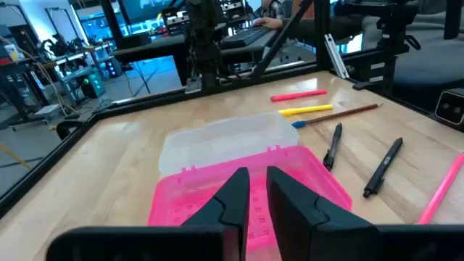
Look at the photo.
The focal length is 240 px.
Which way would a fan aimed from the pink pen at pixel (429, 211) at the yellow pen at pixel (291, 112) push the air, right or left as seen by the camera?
left
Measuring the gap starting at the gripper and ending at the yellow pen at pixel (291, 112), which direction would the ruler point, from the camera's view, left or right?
right
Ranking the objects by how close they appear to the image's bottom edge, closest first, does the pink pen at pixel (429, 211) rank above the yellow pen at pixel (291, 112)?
yes
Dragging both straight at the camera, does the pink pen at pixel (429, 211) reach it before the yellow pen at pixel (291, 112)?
yes
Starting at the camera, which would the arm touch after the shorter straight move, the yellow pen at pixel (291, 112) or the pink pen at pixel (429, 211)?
the pink pen
